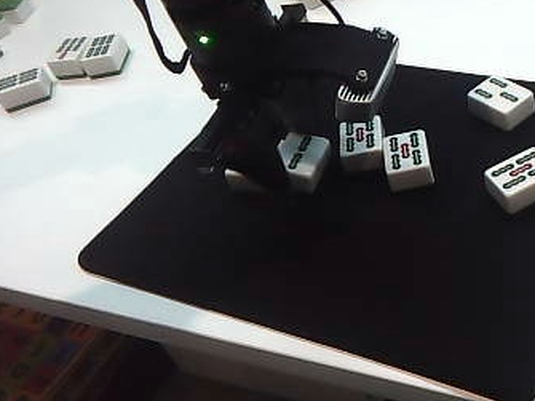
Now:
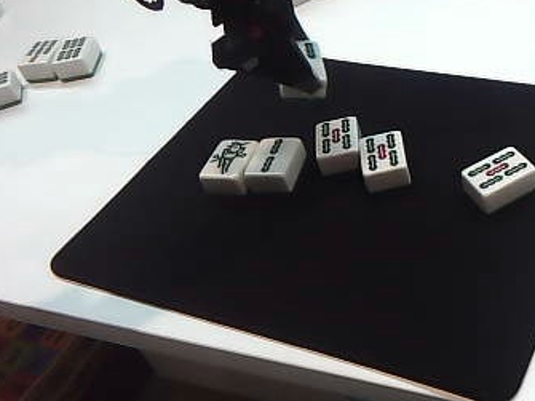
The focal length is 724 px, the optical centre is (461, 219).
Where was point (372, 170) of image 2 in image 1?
[396, 169]
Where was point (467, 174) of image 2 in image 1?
[490, 175]
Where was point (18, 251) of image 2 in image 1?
[47, 245]
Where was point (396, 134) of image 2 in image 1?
[420, 134]
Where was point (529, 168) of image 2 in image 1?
out of view
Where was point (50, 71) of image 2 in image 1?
[78, 67]
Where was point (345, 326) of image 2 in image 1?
[368, 324]
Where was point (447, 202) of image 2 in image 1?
[471, 202]
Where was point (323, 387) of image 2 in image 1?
[346, 384]
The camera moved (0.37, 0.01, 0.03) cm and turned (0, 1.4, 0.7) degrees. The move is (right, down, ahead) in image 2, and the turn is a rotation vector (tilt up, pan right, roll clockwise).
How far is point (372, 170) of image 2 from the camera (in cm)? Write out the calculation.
In image 1: (396, 169)
Lens distortion: small
With the camera's turn undone = (396, 169) rotated by (0, -1.4, -0.7) degrees = (378, 170)
Disparity in x = 378 - 372 = 6 px, too small to triangulate
Depth: about 52.2 cm
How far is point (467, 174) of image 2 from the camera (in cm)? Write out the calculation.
In image 1: (490, 175)
Lens distortion: small
With the camera's turn undone = (490, 175) rotated by (0, -1.4, -0.7) degrees = (472, 175)
Disparity in x = 472 - 467 = 5 px, too small to triangulate
Depth: about 50.5 cm
